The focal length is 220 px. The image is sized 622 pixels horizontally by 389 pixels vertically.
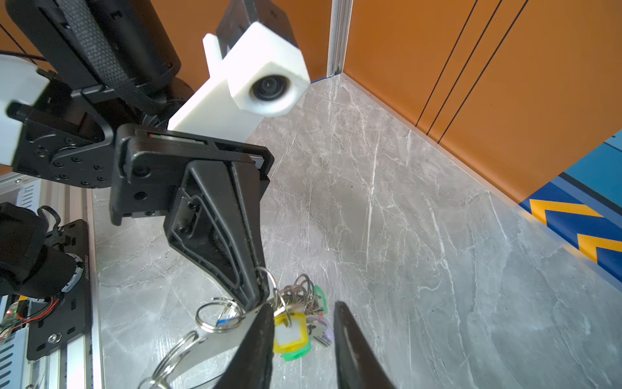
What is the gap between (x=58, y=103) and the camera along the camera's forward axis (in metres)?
0.170

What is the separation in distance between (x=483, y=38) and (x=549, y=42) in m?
0.094

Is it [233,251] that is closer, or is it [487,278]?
[233,251]

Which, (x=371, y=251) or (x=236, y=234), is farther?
(x=371, y=251)

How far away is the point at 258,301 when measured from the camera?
0.113 m

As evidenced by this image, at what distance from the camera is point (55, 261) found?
0.320 metres

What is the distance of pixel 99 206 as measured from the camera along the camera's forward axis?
42.9 cm

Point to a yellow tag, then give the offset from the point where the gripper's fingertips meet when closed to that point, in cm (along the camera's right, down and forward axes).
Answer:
(289, 333), offset (-0.6, 1.6, 1.3)

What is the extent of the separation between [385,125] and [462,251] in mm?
324

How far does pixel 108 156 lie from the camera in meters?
0.176

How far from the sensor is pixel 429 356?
0.297m

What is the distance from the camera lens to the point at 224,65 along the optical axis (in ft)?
0.348

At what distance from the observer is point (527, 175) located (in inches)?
16.85

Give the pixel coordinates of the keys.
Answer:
(312, 302)

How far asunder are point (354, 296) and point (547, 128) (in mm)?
427

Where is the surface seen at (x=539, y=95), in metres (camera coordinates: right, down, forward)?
(0.399, -0.147, 0.369)

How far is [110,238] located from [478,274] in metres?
0.637

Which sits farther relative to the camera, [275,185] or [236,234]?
[275,185]

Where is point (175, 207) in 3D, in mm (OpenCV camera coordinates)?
(-81, 11, 138)
